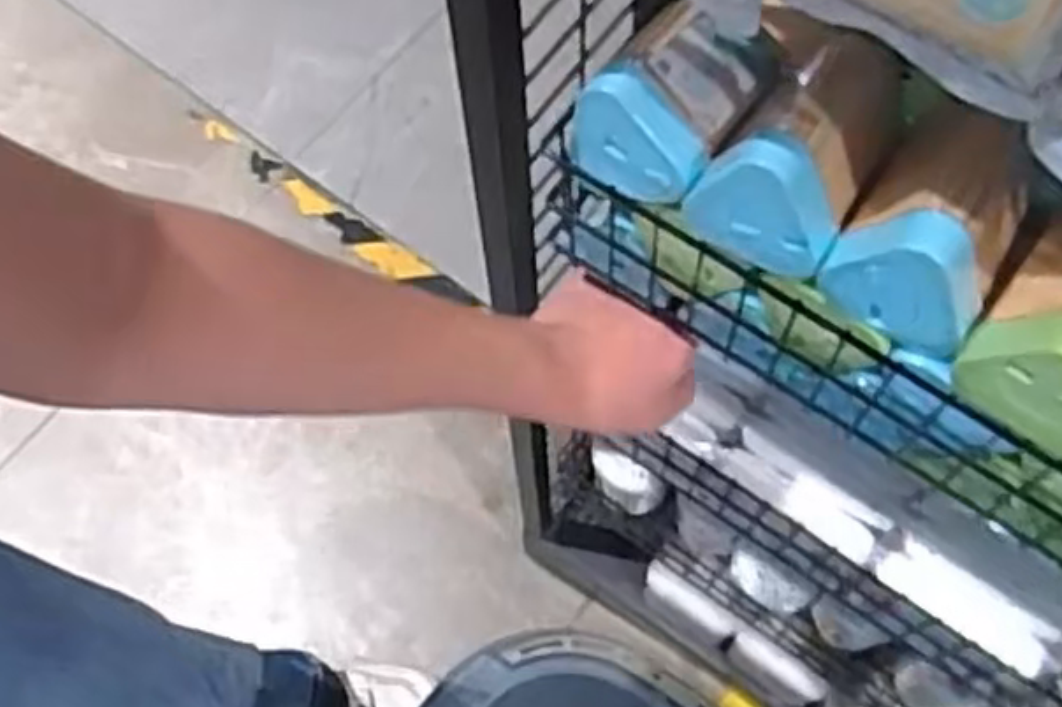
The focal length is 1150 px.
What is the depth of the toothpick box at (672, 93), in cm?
43.0
